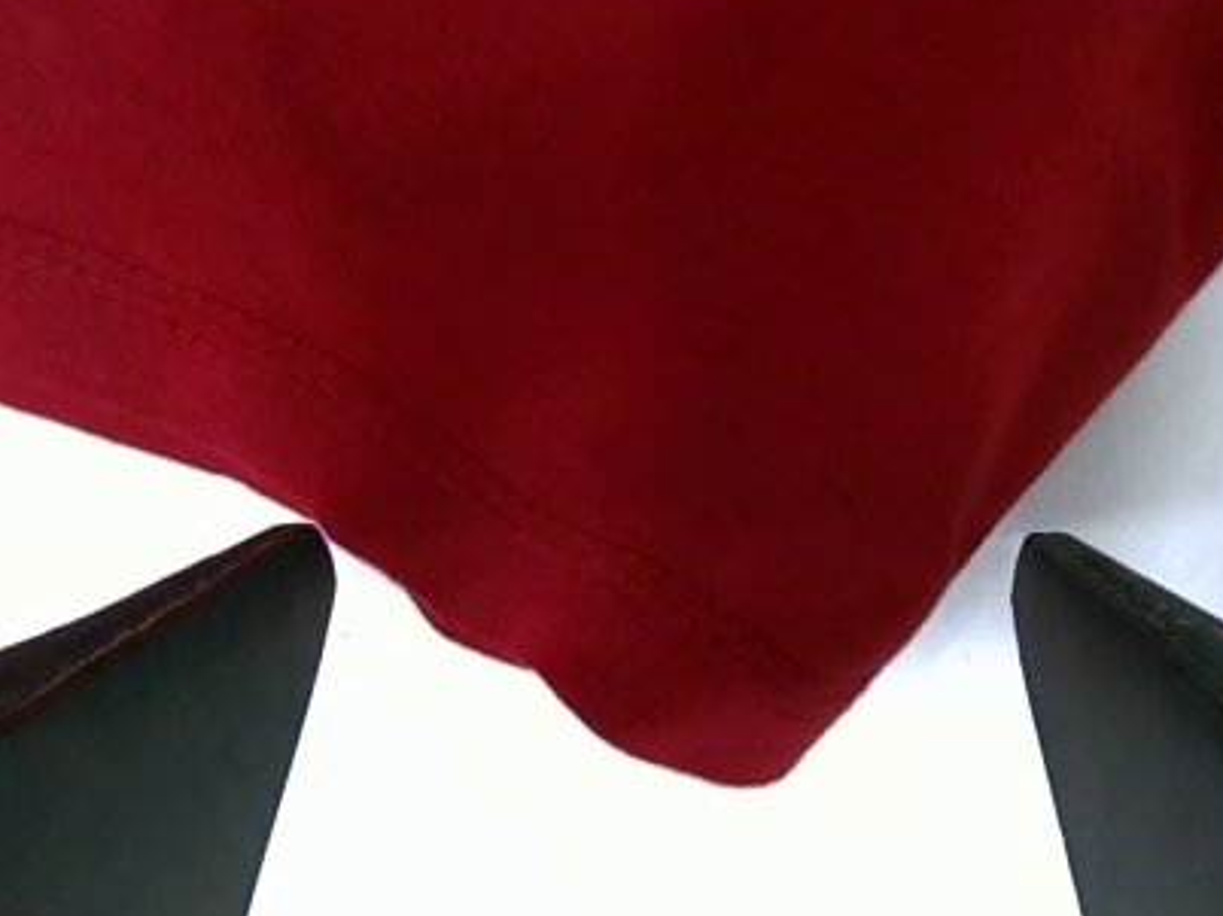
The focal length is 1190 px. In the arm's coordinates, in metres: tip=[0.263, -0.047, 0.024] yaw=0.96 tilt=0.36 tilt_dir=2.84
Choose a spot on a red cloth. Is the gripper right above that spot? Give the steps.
Red cloth: pixel (616, 132)
Spot straight below the gripper: (670, 553)
Gap right in the picture ≈ -0.006 m
Gap up in the picture ≈ 0.053 m
Picture right, in the arm's axes = (cos(yaw), sin(yaw)) = (cos(0.96), sin(0.96)) = (0.574, 0.819)
Picture up, in the arm's axes = (-sin(yaw), cos(yaw)) = (-0.819, 0.574)
Move = gap right × picture right + gap up × picture up = -0.006 × (0.574, 0.819) + 0.053 × (-0.819, 0.574) = (-0.047, 0.026) m
Target = tip + move = (0.263, -0.047) + (-0.047, 0.026) = (0.216, -0.021) m
Distance to move = √((-0.047)² + 0.026²) = 0.054 m
Lined up (within 0.02 m)? 0.054 ≥ 0.02, so no
